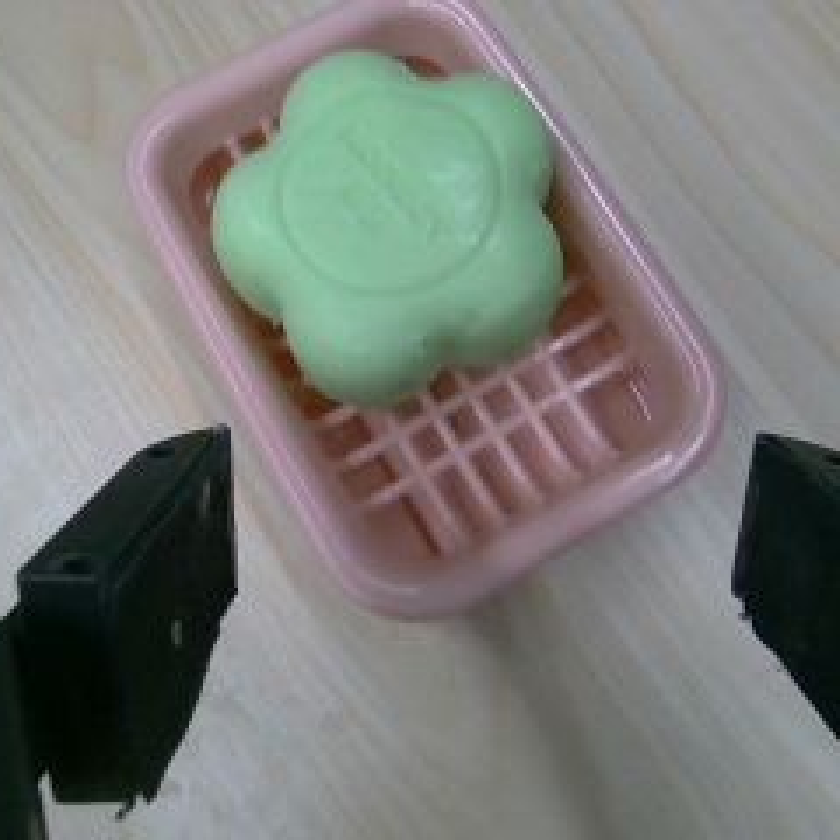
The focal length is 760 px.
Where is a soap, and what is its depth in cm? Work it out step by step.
Location: (383, 218)
Edges: (292, 85), (508, 355)
Size in pixels = √((508 − 292)² + (355 − 85)²) = 346 px
True size ≈ 6.4 cm
Depth = focal length × true size / size in pixels = 760 × 6.4 / 346 = 14.1 cm
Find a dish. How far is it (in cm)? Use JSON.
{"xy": [652, 334], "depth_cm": 15.5}
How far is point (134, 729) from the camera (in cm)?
6.8
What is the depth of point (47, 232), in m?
0.189
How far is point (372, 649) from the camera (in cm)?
16.7
